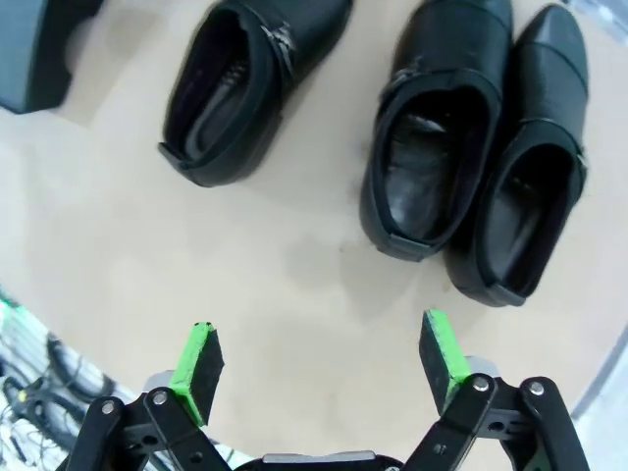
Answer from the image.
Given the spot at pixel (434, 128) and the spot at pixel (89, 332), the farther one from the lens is the spot at pixel (89, 332).
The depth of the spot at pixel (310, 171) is 0.320 metres.
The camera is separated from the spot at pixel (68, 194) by 0.436 metres.
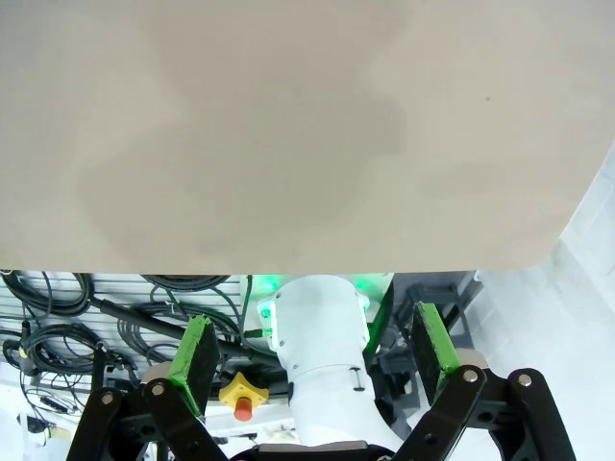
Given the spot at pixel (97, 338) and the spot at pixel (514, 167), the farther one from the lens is the spot at pixel (97, 338).
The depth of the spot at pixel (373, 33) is 0.175 metres.
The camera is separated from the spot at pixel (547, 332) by 1.150 metres.
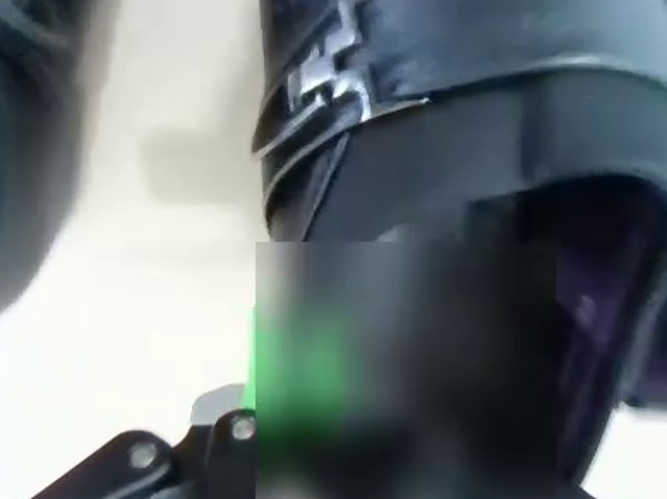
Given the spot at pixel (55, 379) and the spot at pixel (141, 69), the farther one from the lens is the spot at pixel (55, 379).
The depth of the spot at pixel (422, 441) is 0.091 metres.
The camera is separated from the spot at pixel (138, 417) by 0.295 metres.
